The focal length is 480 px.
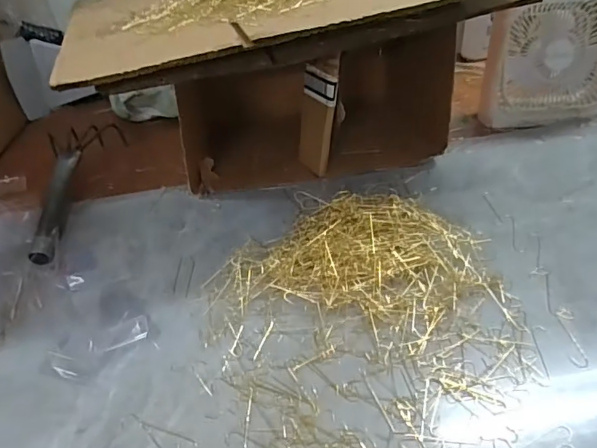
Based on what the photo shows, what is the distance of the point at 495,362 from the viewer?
1.375 ft

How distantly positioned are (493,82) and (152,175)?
0.561m

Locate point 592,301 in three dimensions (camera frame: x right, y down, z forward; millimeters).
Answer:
(287, 76, 467)

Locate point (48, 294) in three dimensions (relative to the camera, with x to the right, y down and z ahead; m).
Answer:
(-0.280, 0.079, 0.535)

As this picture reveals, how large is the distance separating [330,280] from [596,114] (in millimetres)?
565

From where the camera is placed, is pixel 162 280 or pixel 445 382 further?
pixel 162 280

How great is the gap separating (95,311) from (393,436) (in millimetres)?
328

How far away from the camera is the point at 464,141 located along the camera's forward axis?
0.724 m

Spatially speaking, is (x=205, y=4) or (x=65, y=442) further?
(x=205, y=4)

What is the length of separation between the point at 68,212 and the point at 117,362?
28.4cm

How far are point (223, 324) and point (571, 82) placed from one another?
64.5cm

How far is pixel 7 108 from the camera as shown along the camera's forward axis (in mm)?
888

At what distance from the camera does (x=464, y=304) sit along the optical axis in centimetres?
46.7

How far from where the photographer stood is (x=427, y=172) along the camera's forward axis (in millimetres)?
667

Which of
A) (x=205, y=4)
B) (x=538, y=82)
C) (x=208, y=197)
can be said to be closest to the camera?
(x=205, y=4)

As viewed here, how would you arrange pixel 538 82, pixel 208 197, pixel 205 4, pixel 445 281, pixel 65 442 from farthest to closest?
pixel 538 82 > pixel 208 197 > pixel 205 4 > pixel 445 281 > pixel 65 442

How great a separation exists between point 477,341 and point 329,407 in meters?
0.151

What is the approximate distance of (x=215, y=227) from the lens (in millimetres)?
606

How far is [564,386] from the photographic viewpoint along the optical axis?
39.8 centimetres

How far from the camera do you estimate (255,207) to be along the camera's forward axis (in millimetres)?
636

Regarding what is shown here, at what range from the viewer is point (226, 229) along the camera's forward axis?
0.601 metres

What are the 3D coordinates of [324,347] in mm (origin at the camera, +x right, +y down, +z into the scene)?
(24, 115, 446)

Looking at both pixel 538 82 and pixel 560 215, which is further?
pixel 538 82
